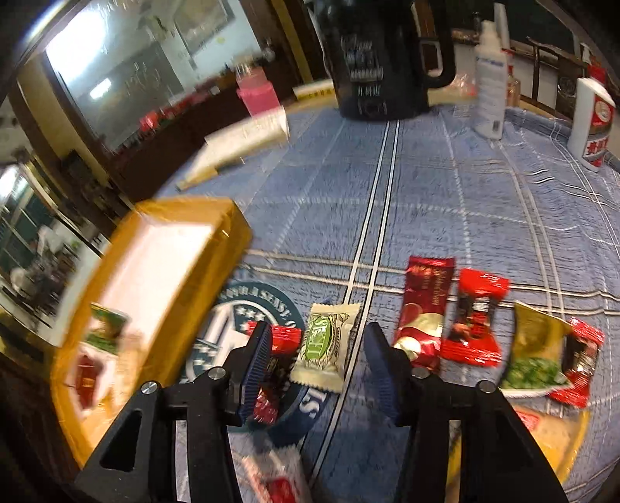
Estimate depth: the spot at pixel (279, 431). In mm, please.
119

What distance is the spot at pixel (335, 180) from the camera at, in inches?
9.4

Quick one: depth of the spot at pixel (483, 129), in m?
0.220

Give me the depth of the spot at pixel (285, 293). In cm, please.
17.5

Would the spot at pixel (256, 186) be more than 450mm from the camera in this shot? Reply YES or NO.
NO

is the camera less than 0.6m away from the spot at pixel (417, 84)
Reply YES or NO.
YES

